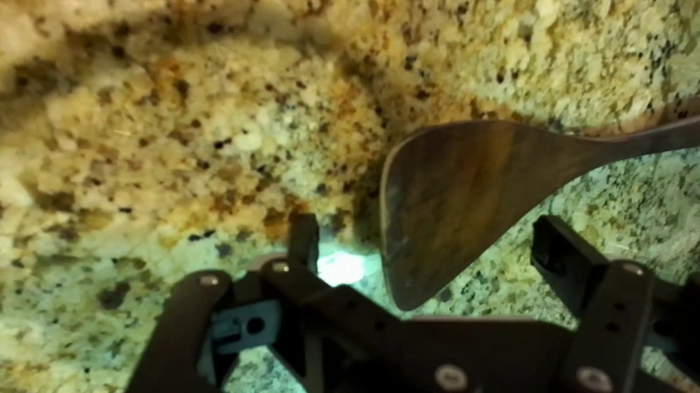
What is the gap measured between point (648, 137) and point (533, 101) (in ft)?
0.294

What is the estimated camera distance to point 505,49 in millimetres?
174

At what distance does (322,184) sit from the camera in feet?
0.509

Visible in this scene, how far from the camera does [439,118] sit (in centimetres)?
17.0

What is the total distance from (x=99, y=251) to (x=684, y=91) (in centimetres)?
31.0

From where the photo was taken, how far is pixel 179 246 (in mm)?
138

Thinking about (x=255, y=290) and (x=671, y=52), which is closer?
(x=255, y=290)

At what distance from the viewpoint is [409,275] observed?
0.156 m

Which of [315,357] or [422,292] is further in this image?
[422,292]

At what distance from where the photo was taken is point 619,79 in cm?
21.1

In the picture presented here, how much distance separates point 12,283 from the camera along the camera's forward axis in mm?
120

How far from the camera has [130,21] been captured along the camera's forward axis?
11.3 centimetres

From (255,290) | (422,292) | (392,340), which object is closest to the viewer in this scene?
(392,340)

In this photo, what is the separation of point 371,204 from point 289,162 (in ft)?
0.133

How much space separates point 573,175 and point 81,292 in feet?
0.722

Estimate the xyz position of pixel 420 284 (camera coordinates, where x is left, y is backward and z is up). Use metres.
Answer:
(-0.027, -0.161, -0.035)

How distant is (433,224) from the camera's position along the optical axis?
0.515 feet

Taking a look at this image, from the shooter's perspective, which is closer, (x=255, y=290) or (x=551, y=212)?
(x=255, y=290)

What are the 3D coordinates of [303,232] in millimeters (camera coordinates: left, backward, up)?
(17, -140, -12)

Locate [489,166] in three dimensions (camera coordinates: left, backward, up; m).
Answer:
(-0.059, -0.172, 0.013)

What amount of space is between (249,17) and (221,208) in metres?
0.064

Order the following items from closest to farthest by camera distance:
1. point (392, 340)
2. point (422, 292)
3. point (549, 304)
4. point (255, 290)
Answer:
point (392, 340) < point (255, 290) < point (422, 292) < point (549, 304)

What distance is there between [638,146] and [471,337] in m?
0.198
